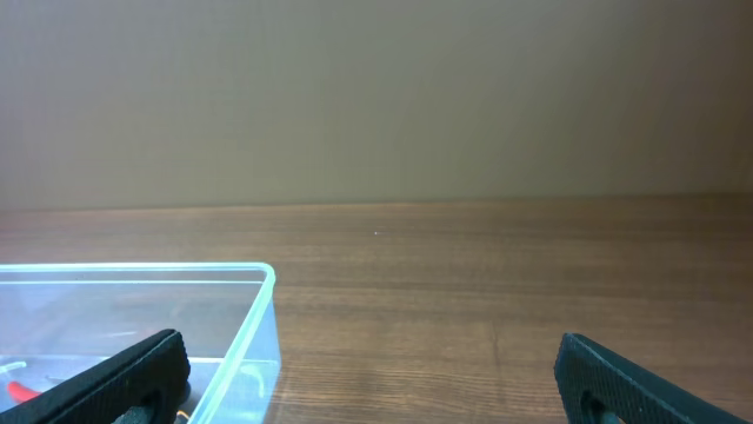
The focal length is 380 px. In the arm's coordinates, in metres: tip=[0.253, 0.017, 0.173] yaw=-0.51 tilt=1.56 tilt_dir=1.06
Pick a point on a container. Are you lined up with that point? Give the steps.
Container: at (82, 310)
Where the gripper would land, going straight down: below the image
Gap right in the image ≈ -0.270 m
Gap up in the image ≈ 0.195 m
Image right, in the arm's axes = (cos(yaw), sin(yaw)) = (cos(-0.51), sin(-0.51)) = (0.873, -0.488)
Image up, in the arm's axes = (-sin(yaw), cos(yaw)) = (0.488, 0.873)
Move = gap right × image right + gap up × image up = -0.270 × (0.873, -0.488) + 0.195 × (0.488, 0.873) = (-0.141, 0.302) m
Target = tip + move = (0.253, 0.017) + (-0.141, 0.302) = (0.112, 0.319) m
Distance to move = √((-0.141)² + 0.302²) = 0.333 m
Lined up (within 0.02 m)? 0.333 ≥ 0.02, so no
